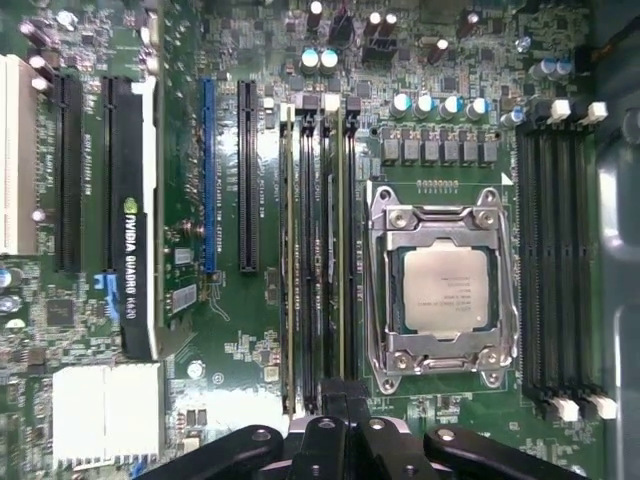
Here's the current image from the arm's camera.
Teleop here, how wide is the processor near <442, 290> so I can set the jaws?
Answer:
0.044 meters.
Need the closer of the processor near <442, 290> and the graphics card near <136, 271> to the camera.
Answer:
The graphics card.
